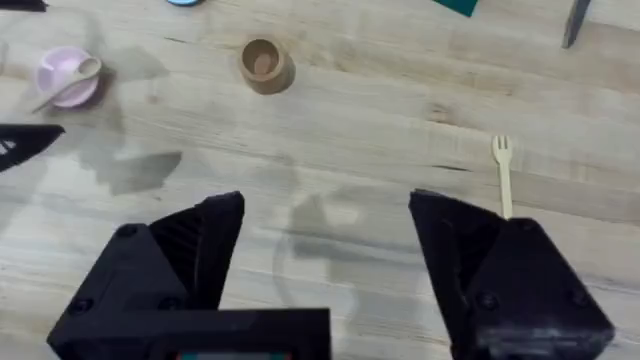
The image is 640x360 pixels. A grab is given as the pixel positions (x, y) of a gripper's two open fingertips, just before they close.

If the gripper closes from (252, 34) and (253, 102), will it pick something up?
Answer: Yes

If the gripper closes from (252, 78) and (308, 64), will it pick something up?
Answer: No

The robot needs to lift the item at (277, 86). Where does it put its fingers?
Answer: [[235, 77], [296, 59]]

